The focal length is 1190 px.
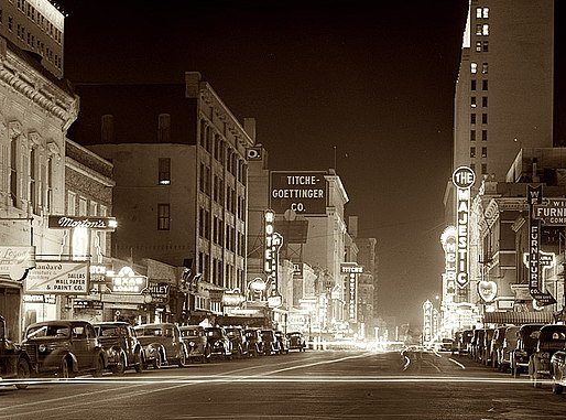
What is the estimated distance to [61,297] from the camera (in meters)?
49.4

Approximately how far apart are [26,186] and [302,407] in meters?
27.1

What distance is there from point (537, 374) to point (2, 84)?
22507 millimetres

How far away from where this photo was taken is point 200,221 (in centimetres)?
8007

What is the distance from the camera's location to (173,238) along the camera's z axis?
77555 millimetres

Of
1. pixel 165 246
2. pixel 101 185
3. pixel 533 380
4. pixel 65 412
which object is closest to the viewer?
pixel 65 412

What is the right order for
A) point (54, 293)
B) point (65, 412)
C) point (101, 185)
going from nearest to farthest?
1. point (65, 412)
2. point (54, 293)
3. point (101, 185)

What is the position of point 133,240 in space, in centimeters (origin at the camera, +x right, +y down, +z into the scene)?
(-975, 201, 7815)

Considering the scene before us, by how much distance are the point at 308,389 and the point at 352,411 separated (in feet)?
21.9

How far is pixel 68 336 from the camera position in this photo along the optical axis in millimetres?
33920

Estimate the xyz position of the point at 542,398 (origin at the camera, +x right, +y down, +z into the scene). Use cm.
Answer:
(558, 405, 2578)

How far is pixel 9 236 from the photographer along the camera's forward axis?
1700 inches

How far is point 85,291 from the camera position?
42505 millimetres

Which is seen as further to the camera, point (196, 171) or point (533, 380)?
point (196, 171)

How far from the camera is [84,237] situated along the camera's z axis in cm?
5303

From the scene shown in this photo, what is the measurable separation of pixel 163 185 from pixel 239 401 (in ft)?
182

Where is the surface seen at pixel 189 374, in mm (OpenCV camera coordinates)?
(-2923, 5151, 37698)

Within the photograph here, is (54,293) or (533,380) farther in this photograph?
(54,293)

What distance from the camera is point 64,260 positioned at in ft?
136

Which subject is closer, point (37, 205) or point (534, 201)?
point (37, 205)

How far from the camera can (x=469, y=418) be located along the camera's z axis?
19665 mm

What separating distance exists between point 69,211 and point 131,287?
17.5ft

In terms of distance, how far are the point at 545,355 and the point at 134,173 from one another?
166 ft
